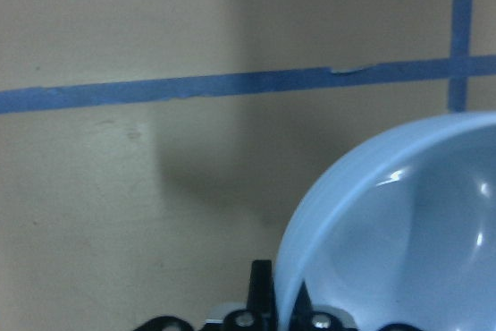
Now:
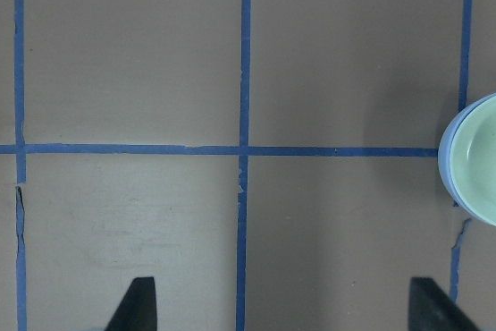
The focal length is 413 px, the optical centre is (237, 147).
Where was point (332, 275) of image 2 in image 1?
out of view
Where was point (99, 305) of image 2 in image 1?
out of view
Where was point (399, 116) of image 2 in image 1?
out of view
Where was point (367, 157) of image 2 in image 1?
out of view
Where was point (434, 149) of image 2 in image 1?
out of view
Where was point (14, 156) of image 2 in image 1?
out of view
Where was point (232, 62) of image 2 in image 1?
out of view
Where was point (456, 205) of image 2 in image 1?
out of view
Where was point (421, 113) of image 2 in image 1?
out of view
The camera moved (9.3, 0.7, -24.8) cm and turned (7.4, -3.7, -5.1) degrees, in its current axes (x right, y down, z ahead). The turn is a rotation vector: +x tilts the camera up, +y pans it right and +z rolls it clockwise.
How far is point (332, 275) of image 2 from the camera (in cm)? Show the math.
In image 1: out of view, so can't triangulate
Estimated depth ≈ 46.6 cm
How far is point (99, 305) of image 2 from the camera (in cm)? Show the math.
In image 1: out of view, so can't triangulate
Estimated depth ≈ 46.5 cm
